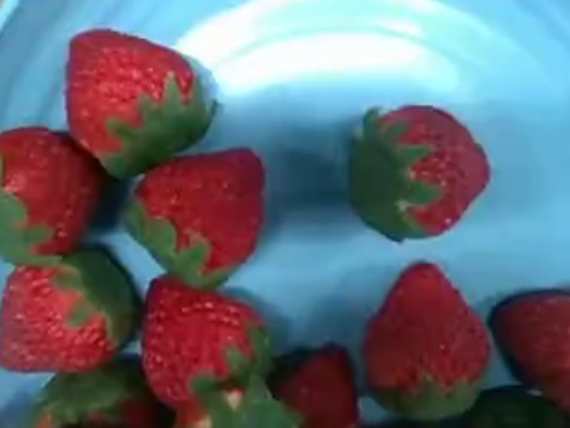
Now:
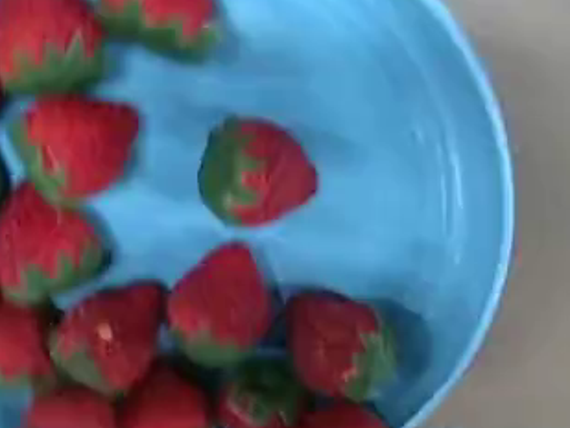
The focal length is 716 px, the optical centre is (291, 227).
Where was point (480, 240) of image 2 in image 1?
out of view
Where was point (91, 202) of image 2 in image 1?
[237, 273]
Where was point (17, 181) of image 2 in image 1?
[145, 280]
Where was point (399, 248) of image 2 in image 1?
out of view
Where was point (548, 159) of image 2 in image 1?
out of view
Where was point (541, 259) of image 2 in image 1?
out of view
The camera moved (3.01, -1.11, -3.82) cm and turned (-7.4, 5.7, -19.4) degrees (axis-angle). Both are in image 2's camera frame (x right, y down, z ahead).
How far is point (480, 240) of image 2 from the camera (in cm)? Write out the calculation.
Same point in image 1: out of view, so can't triangulate
Depth by eye ≈ 21.2 cm
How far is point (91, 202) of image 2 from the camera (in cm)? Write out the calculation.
Same point in image 1: (237, 273)
Lens distortion: small
Without the rotation = (237, 273) rotated by (7.4, -5.7, 19.4) degrees = (169, 149)
Shift in x = 169 - 91 = 78 px
Pixels from centre = 169 - 291 = -122 px
Depth = (focal length · move right - pixels from centre · move ahead) / shift = (716 · 3.01 - (-122) · (-3.82)) / 78 = (2155.16 - 466.04) / 78 = 1689.12 / 78 = 21.7 cm
